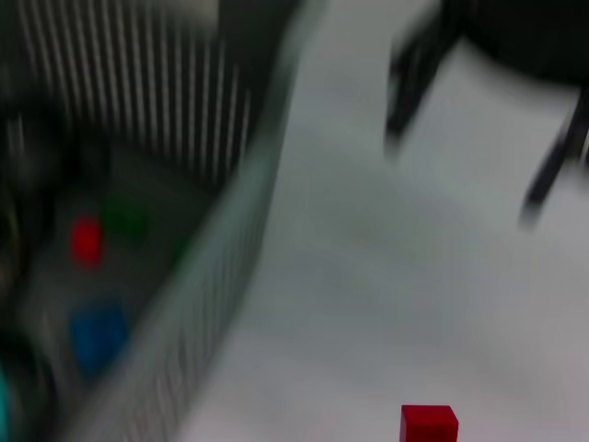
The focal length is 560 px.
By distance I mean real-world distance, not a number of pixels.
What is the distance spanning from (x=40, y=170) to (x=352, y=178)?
23.4 centimetres

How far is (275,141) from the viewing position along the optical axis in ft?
0.825

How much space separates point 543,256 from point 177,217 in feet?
0.928

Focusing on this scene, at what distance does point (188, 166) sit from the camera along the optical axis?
1.346ft

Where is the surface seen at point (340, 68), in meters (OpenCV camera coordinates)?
(0.050, -0.148, 0.534)

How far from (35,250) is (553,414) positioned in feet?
1.167

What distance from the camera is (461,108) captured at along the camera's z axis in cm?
52.6

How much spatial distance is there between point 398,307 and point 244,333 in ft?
0.364

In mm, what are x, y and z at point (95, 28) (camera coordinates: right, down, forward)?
(-119, -121, 349)

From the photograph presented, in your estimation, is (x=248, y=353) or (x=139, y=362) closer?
(x=139, y=362)

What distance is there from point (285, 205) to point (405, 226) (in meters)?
0.095

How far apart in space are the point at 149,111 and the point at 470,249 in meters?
0.259

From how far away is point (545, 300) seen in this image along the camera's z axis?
417 mm

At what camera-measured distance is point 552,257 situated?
44.1cm

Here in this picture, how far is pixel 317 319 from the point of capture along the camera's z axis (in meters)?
0.383

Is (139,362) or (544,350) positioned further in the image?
(544,350)

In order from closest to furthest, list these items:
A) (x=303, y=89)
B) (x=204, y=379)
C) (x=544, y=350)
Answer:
(x=204, y=379) < (x=544, y=350) < (x=303, y=89)

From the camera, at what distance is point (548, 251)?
1.456 ft

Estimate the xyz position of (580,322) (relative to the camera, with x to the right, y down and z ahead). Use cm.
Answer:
(21.1, 7.1, 41.0)

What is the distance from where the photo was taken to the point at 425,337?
1.269ft

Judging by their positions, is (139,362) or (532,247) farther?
(532,247)

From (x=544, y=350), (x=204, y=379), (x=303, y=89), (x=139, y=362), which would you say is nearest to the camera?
(x=139, y=362)

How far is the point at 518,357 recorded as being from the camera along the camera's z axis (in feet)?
1.271
